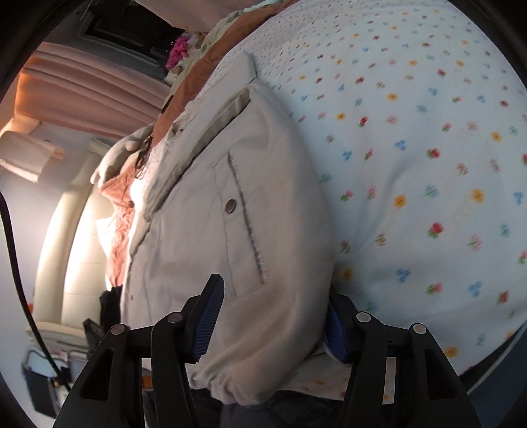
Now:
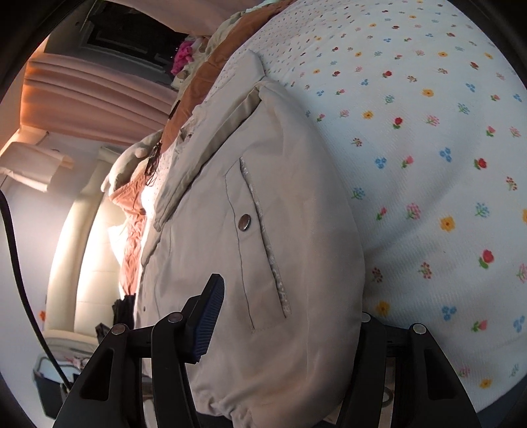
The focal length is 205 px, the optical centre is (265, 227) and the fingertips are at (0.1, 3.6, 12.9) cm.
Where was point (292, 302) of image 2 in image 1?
[269, 271]
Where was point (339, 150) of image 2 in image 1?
[314, 146]
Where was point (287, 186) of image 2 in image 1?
[268, 175]
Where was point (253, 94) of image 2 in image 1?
[244, 95]
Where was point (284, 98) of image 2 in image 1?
[271, 101]
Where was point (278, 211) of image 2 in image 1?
[260, 196]
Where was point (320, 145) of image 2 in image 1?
[299, 142]
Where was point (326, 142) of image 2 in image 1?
[304, 139]
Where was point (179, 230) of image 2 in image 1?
[169, 219]
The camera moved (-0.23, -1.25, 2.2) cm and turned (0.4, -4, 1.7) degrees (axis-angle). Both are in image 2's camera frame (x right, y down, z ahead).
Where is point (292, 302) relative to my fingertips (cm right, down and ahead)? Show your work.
In image 1: (269, 271)
Lens distortion: too large to triangulate
Estimated depth: about 11.0 cm
Right of the camera: about 1.5 cm
Down from the camera: about 4.3 cm
From the fingertips = (right, down, depth) - fingertips = (1.5, 4.3, 11.0) - (0.1, 3.6, 12.9) = (1.4, 0.7, -1.9) cm
If I closed now, would that point be between the fingertips? yes
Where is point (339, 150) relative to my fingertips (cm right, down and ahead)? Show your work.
In image 1: (314, 146)
Lens distortion: too large to triangulate
Estimated depth: about 11.5 cm
Right of the camera: about 4.6 cm
Down from the camera: about -4.8 cm
From the fingertips = (right, down, depth) - fingertips = (4.6, -4.8, 11.5) - (0.1, 3.6, 12.9) = (4.5, -8.4, -1.4) cm
If I closed now, would that point be between the fingertips? no
